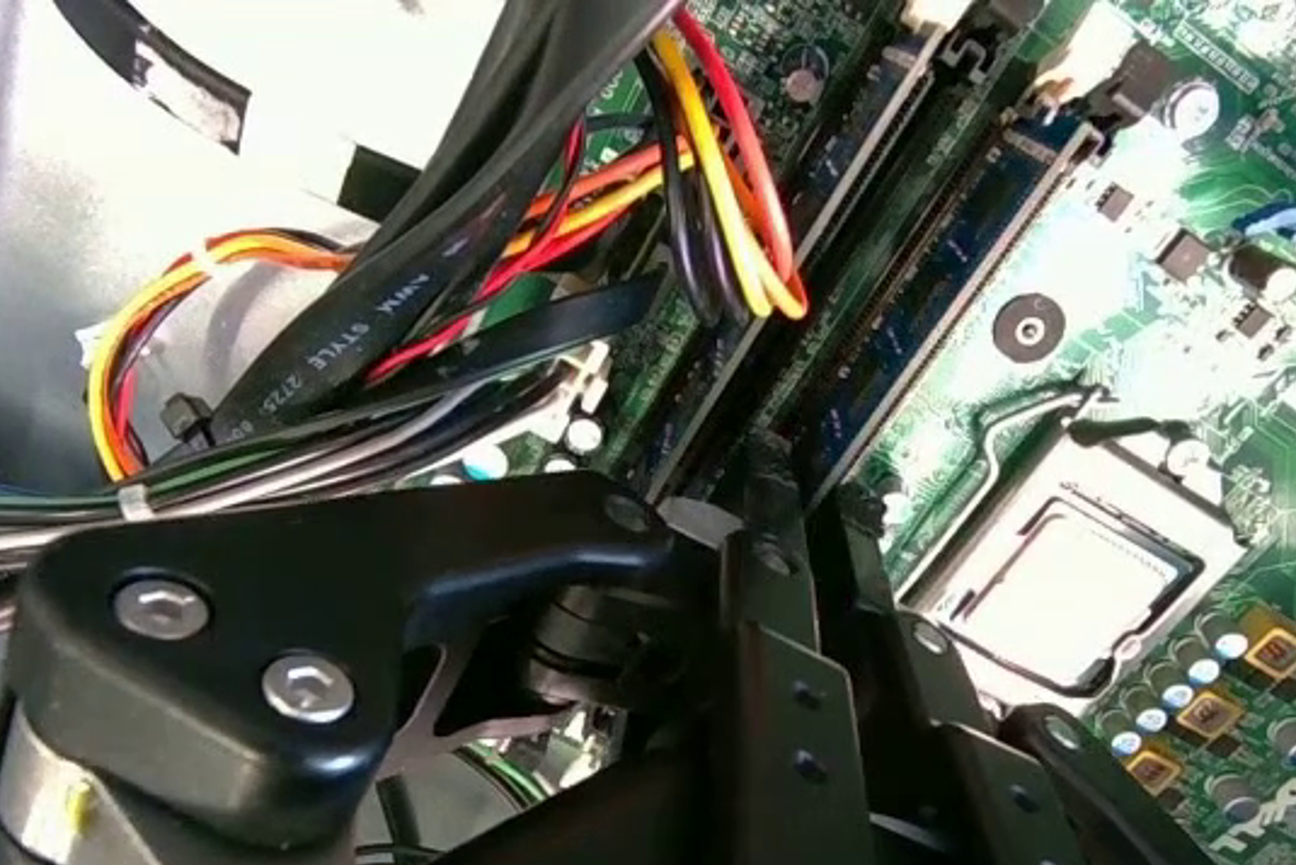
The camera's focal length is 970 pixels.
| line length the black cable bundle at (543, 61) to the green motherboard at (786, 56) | 67 millimetres |
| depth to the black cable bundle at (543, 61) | 82 millimetres |
